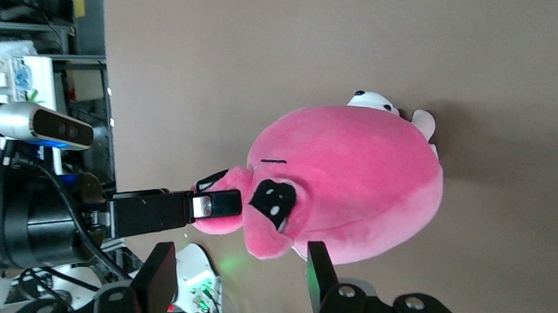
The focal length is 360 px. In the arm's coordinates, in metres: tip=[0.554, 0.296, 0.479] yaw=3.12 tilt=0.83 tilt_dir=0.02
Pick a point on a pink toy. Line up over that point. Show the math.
Pink toy: at (347, 176)
Going straight down, the gripper lands at: (401, 183)
Offset right in the image ≈ -0.025 m
Offset up in the image ≈ 0.007 m
Image right, in the arm's axes = (cos(yaw), sin(yaw)) = (cos(3.12), sin(3.12)) = (-1.000, 0.022)
Image up, in the arm's axes = (-sin(yaw), cos(yaw)) = (-0.022, -1.000)
Move = offset right * image right + offset up * image up = -0.025 * (-1.000, 0.022) + 0.007 * (-0.022, -1.000) = (0.025, -0.008) m
Target = tip + move = (0.554, 0.296) + (0.025, -0.008) = (0.579, 0.288) m
Distance to move = sqrt(0.025^2 + (-0.008)^2) = 0.026 m
Lined up before the move (within 0.02 m)? 0.026 >= 0.02, so no
